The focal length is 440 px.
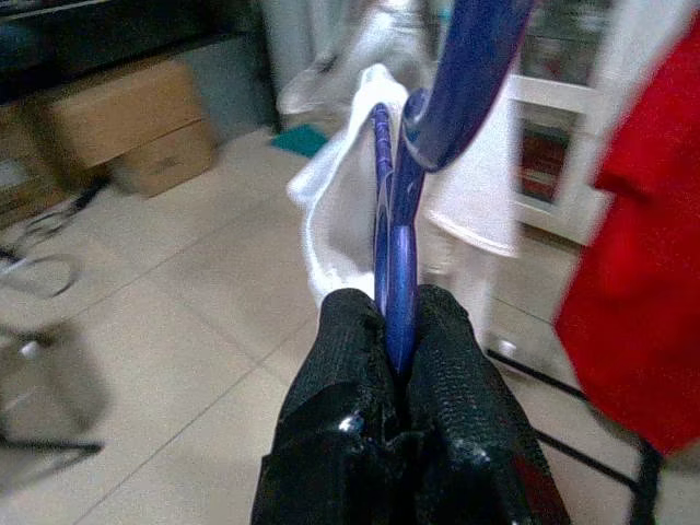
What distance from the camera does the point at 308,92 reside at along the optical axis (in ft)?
2.248

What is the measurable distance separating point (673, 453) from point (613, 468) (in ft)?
0.430

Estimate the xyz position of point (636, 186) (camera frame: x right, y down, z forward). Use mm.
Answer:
(403, -99, 617)

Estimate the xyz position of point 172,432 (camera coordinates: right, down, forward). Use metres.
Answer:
(-0.385, 0.384, 0.967)

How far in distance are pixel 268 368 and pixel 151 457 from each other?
301 millimetres

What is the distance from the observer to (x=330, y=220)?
0.500 feet

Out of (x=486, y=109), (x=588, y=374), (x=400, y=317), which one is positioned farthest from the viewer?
(x=588, y=374)

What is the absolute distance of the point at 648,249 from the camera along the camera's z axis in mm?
627

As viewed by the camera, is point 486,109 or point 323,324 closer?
point 486,109

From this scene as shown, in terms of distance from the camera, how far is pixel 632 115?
610 millimetres

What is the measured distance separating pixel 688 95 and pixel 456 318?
0.636 m

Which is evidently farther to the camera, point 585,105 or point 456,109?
point 585,105

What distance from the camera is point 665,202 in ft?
1.923

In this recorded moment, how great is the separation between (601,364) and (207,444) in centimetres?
79.2

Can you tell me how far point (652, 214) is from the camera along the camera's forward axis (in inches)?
24.05

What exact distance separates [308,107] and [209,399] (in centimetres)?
70.3

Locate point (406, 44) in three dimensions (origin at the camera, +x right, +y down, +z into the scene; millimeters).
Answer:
(72, -264, 547)

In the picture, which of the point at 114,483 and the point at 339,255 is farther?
the point at 114,483

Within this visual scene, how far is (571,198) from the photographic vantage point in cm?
118.2

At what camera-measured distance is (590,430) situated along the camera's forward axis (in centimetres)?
90.2

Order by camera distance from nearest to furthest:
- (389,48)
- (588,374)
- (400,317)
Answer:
(400,317) < (389,48) < (588,374)

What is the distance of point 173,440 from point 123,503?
140 mm

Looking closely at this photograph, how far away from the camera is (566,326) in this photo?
0.857m
